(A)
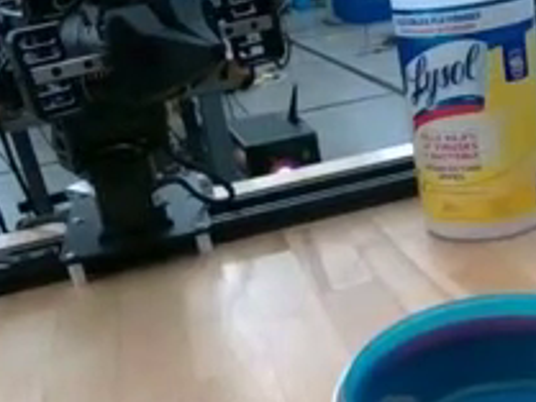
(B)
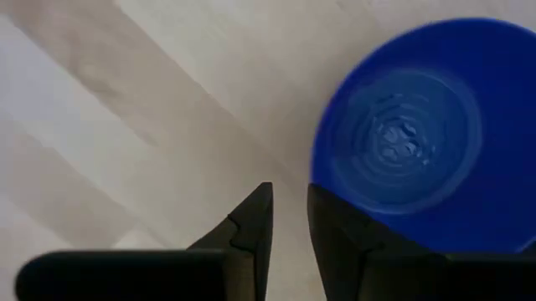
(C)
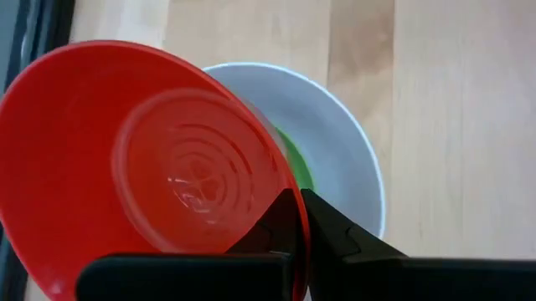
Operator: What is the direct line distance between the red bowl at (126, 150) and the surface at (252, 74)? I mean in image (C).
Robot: Approx. 3.3 in.
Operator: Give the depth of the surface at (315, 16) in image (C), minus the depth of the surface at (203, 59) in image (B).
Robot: 2.9 in.
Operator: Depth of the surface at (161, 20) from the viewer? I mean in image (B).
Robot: Approx. 5.7 in.
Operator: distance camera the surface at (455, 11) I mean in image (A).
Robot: Approx. 22.9 in.
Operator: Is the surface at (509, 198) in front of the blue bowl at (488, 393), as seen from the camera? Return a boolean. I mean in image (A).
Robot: False
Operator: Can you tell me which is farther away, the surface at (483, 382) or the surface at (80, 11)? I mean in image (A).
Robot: The surface at (80, 11).
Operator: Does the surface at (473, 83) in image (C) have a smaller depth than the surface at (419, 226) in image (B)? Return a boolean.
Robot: False
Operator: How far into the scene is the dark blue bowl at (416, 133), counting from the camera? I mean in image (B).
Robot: Approx. 6.3 in.
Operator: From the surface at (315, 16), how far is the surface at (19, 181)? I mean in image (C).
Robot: Approx. 8.6 in.
